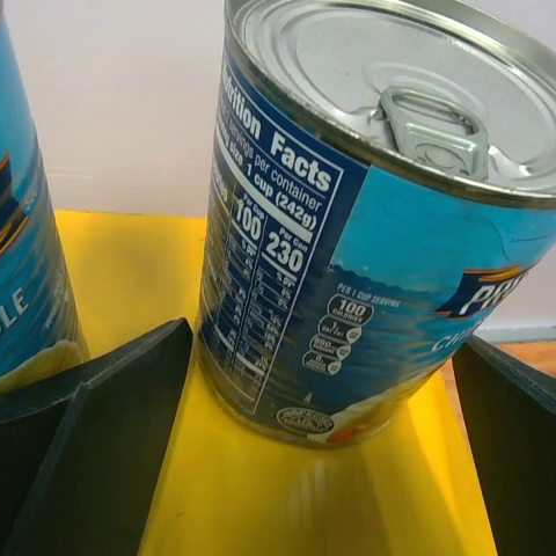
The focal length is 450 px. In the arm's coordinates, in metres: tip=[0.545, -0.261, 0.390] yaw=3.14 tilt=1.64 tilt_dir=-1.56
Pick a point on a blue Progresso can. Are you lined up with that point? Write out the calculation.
Blue Progresso can: pixel (393, 118)
Where the gripper would land, going straight down: (319, 338)
Gap right in the image ≈ -0.010 m, ignoring height (the point only appears right of the landing spot because of the viewpoint)
Gap up in the image ≈ -0.019 m, ignoring height (the point only appears above the landing spot because of the viewpoint)
Image right, in the arm's axes = (cos(yaw), sin(yaw)) = (cos(3.14), sin(3.14)) = (-1.000, 0.002)
Image up, in the arm's axes = (-sin(yaw), cos(yaw)) = (-0.002, -1.000)
Move = gap right * image right + gap up * image up = -0.010 * (-1.000, 0.002) + (-0.019) * (-0.002, -1.000) = (0.010, 0.019) m
New position = tip + move = (0.545, -0.261) + (0.010, 0.019) = (0.555, -0.242) m
Distance to move = sqrt(0.010^2 + 0.019^2) = 0.021 m
Lined up (within 0.02 m)? 0.021 >= 0.02, so no
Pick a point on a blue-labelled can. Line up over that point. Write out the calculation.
Blue-labelled can: pixel (12, 335)
Where the gripper would land, going straight down: (319, 338)
Gap right in the image ≈ -0.068 m
Gap up in the image ≈ -0.040 m
Image right, in the arm's axes = (cos(yaw), sin(yaw)) = (cos(3.14), sin(3.14)) = (-1.000, 0.002)
Image up, in the arm's axes = (-sin(yaw), cos(yaw)) = (-0.002, -1.000)
Move = gap right * image right + gap up * image up = -0.068 * (-1.000, 0.002) + (-0.040) * (-0.002, -1.000) = (0.068, 0.040) m
New position = tip + move = (0.545, -0.261) + (0.068, 0.040) = (0.613, -0.221) m
Distance to move = sqrt(0.068^2 + 0.040^2) = 0.079 m
Lined up to begin with (within 0.02 m)? 0.079 >= 0.02, so no
